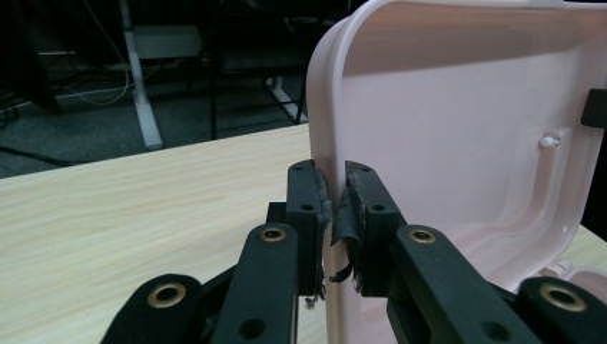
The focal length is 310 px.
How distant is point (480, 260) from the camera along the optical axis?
20.9cm

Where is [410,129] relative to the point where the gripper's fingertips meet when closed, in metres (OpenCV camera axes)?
(0.047, -0.029, 0.052)

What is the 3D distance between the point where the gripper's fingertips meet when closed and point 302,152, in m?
0.364

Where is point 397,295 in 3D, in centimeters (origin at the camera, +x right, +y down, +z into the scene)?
(2.3, 3.0, 7.4)

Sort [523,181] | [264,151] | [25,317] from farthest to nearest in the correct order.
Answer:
[264,151], [25,317], [523,181]

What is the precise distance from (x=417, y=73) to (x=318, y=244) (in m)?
0.117

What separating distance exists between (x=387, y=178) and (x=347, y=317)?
0.243ft

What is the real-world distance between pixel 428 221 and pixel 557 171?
0.397 ft

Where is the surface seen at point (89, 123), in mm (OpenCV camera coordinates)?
(-987, -219, 1428)

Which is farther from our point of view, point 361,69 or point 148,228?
point 148,228

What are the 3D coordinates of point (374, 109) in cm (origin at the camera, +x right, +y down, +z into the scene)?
(3.4, -2.9, 14.4)

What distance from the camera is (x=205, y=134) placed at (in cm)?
150.7

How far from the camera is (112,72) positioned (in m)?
1.764

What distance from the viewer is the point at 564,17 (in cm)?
18.4

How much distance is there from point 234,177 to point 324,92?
332mm

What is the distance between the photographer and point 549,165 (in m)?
0.223

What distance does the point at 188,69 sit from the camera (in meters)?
1.832

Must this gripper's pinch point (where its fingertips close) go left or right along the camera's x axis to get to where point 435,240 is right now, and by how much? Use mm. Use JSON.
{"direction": "right", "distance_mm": 20}

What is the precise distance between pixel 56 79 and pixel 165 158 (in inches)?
68.46

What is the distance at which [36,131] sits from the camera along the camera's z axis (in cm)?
133.7

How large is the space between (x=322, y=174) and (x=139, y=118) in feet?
5.232

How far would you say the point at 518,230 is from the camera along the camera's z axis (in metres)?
0.225

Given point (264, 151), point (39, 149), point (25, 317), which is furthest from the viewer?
point (39, 149)

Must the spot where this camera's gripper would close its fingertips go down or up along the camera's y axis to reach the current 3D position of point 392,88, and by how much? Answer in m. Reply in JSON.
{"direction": "up", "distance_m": 0.047}

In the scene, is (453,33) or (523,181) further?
(523,181)

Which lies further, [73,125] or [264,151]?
[73,125]

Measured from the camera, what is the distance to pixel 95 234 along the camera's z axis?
1.039 ft
